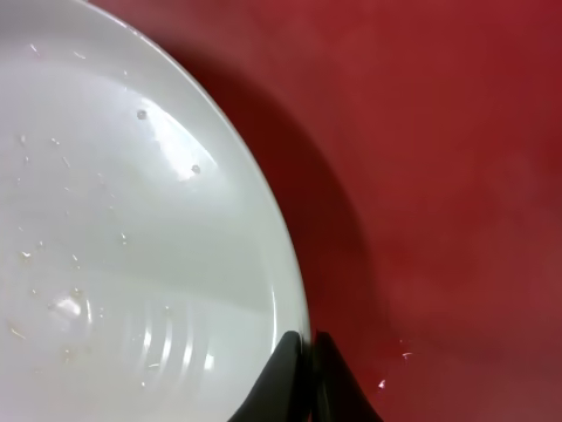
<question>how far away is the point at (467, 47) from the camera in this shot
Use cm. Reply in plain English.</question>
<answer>The point at (467, 47) appears at a camera distance of 9.4 centimeters.</answer>
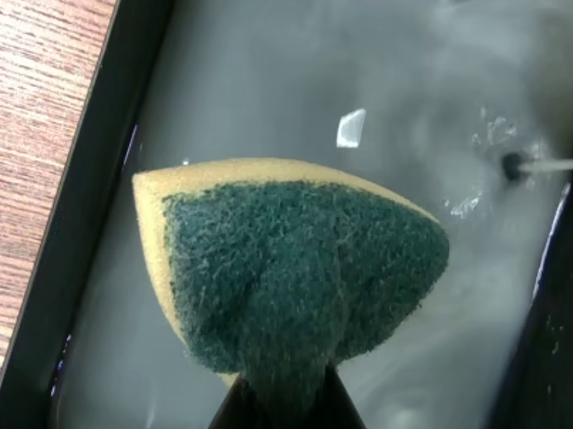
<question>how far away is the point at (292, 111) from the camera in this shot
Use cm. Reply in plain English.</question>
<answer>The point at (292, 111) appears at a camera distance of 17.1 centimeters.</answer>
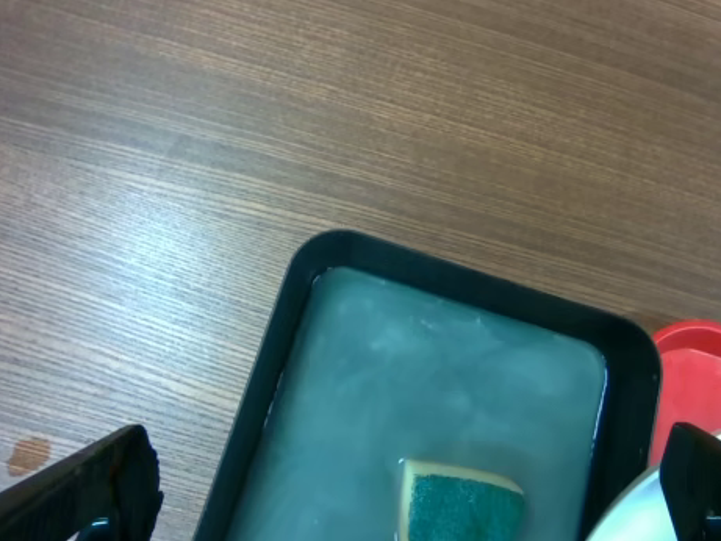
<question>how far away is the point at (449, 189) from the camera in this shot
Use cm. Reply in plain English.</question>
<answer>The point at (449, 189) appears at a camera distance of 29.7 centimeters.</answer>
